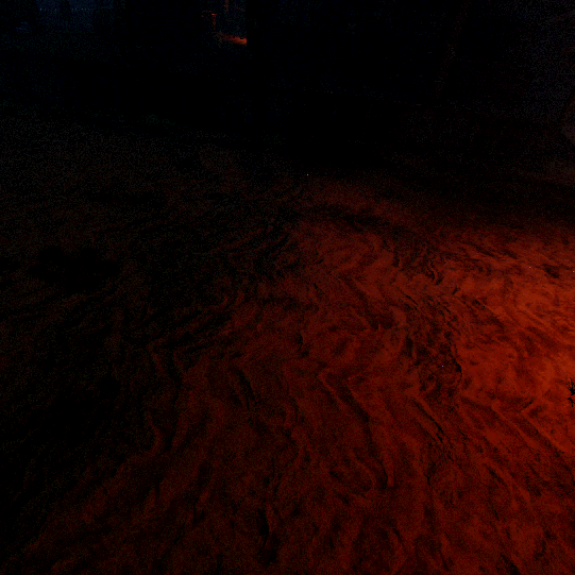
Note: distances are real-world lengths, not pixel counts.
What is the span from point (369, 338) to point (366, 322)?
17 cm

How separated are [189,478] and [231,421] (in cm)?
42

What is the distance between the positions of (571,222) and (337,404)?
227 inches

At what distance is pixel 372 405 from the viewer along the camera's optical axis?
2553 mm

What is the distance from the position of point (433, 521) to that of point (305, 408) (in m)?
1.02

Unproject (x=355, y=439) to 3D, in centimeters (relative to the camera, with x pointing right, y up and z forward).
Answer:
(48, -105, 236)

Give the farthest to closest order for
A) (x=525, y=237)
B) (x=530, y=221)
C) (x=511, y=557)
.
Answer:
(x=530, y=221) > (x=525, y=237) > (x=511, y=557)

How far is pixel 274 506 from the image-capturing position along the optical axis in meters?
2.02

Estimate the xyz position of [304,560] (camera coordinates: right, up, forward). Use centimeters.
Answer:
(10, -144, 183)

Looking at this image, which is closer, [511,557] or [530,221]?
[511,557]

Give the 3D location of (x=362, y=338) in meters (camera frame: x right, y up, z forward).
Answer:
(0.70, -0.46, 3.10)

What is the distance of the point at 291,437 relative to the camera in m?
2.33

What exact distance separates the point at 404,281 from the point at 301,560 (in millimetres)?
2806

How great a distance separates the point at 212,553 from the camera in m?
1.84

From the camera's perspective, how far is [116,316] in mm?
3054

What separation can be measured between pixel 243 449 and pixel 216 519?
1.35 feet

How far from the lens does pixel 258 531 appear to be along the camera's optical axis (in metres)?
1.94

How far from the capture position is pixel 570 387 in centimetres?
277

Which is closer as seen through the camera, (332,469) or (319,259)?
(332,469)

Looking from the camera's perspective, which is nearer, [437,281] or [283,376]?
[283,376]

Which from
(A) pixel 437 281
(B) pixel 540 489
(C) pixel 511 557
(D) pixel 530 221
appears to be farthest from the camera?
(D) pixel 530 221

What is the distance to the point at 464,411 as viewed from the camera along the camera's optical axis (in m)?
2.58

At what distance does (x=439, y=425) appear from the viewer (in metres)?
2.46
